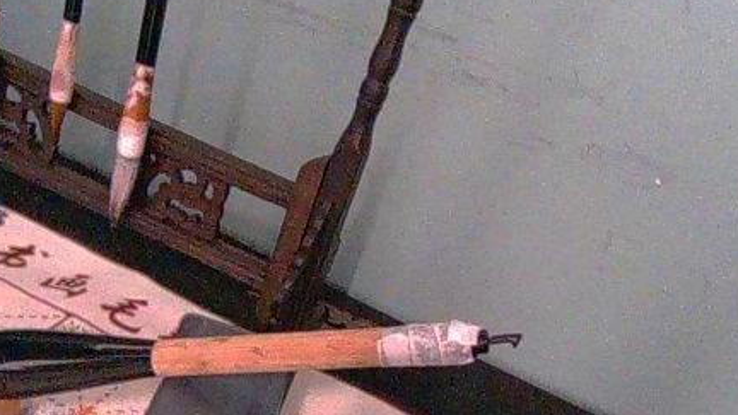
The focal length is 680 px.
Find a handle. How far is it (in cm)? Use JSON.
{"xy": [443, 344], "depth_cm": 21.9}
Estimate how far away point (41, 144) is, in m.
0.343
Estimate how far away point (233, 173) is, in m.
0.316
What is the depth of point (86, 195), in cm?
33.4
